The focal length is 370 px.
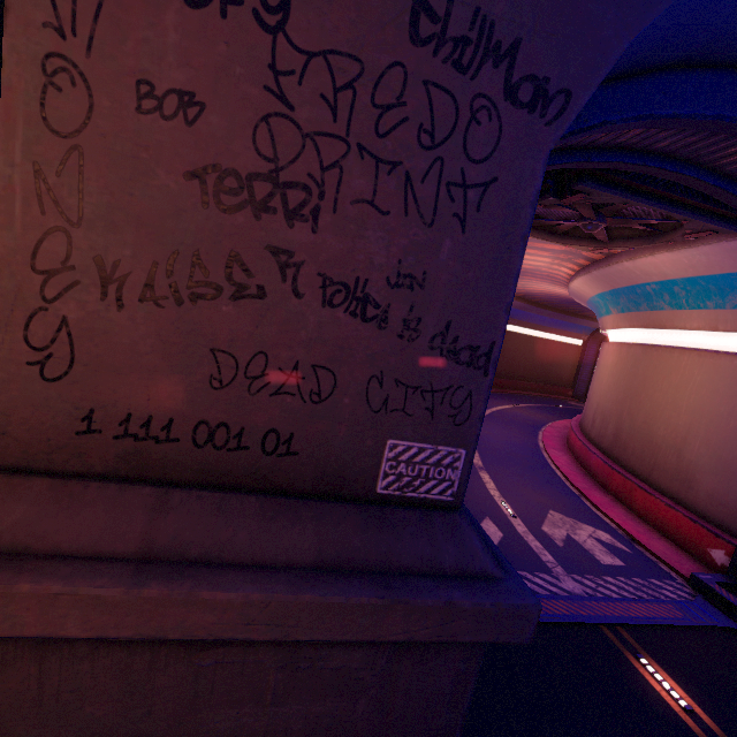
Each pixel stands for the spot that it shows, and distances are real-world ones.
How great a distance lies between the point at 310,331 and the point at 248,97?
2.01m

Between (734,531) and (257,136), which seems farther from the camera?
(734,531)

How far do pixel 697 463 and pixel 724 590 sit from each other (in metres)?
4.99

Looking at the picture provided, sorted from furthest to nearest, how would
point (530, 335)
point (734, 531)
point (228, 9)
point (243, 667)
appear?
point (530, 335) → point (734, 531) → point (243, 667) → point (228, 9)

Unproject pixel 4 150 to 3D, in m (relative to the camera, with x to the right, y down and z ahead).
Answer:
(-2.83, -1.70, 2.87)

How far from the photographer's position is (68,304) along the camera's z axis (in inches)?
123

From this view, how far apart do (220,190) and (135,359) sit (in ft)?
5.48

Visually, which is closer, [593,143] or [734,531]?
[593,143]

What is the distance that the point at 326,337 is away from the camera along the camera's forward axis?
3.55 metres

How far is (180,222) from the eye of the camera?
3.16 metres

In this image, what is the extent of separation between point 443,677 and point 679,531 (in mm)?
15471

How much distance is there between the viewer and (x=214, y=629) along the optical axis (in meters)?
3.12

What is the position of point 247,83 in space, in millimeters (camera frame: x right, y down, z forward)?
(-1008, -2364, 3057)

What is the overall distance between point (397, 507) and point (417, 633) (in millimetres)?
1137

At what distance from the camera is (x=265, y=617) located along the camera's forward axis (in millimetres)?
3182

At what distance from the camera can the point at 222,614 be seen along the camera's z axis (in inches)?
122

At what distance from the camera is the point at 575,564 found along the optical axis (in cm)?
1189

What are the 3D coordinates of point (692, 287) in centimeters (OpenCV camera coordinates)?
(1309, -328, 1488)

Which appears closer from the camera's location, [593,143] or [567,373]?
[593,143]

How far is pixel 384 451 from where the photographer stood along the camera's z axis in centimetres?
386

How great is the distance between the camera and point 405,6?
3.15 metres

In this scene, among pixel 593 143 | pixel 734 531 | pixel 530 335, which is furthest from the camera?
pixel 530 335

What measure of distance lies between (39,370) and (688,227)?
15259 millimetres
